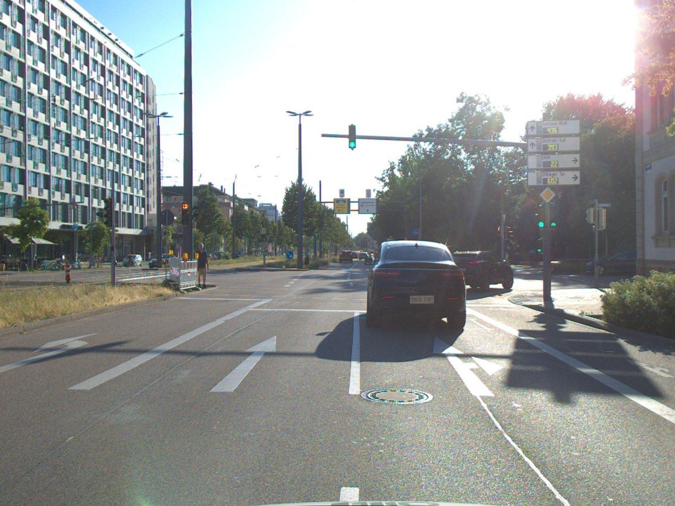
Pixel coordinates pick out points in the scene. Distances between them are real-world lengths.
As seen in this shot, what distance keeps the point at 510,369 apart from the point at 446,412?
112 inches

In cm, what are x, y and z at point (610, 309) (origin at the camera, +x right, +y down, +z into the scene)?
(572, 113, 1417)

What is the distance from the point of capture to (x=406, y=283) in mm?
12761

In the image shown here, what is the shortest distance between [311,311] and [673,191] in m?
14.0

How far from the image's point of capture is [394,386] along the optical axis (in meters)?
7.93

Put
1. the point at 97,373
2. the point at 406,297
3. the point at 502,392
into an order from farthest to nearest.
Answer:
the point at 406,297, the point at 97,373, the point at 502,392

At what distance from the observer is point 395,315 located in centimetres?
1369

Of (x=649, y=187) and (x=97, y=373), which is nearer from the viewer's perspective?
(x=97, y=373)

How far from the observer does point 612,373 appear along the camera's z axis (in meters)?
8.78

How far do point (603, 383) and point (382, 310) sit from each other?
549 cm

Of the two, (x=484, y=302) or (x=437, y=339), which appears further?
(x=484, y=302)

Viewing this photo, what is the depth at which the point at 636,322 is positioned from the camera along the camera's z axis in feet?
43.2

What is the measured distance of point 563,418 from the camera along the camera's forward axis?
6495 millimetres

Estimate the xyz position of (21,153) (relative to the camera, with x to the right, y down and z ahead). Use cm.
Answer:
(-3476, -1042, 7543)

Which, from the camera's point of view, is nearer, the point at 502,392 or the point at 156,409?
the point at 156,409

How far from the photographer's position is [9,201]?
2863 inches

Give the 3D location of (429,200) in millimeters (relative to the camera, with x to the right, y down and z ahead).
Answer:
(9136, -4943, 67248)

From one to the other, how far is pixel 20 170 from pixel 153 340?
7230 cm

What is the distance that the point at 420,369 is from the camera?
913 centimetres

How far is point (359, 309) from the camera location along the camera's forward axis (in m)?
18.2

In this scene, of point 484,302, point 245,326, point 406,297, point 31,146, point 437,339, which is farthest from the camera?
point 31,146

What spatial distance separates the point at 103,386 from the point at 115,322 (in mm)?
7033

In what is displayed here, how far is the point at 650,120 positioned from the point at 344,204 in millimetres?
53519
